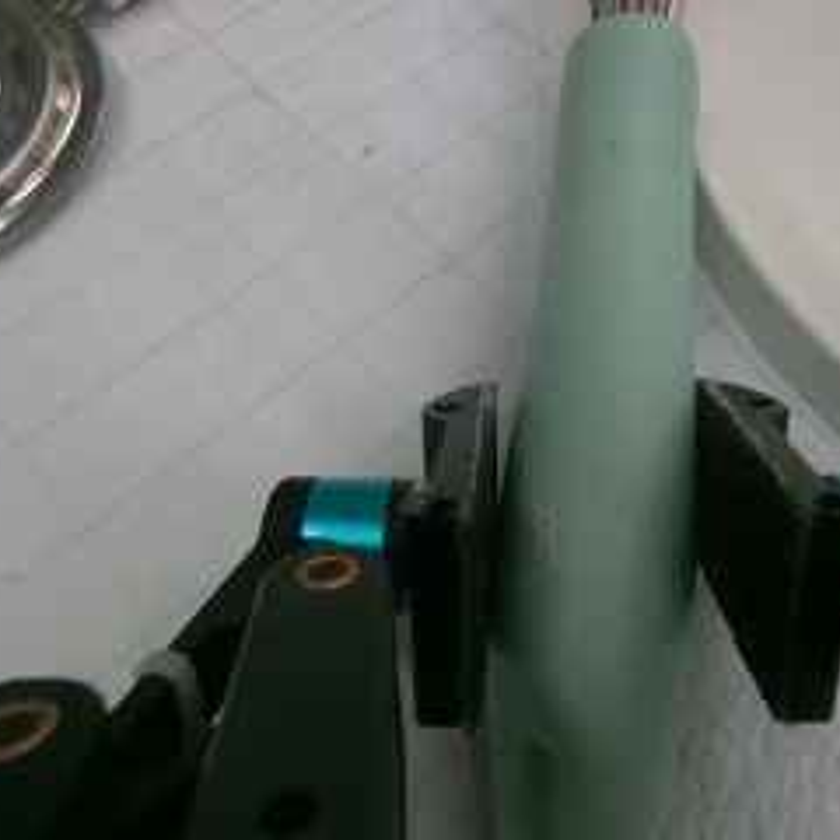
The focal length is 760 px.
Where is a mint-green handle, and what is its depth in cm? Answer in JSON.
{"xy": [593, 642], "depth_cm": 7.3}
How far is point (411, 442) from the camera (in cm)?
11.6
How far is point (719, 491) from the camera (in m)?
0.082
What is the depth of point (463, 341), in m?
0.124
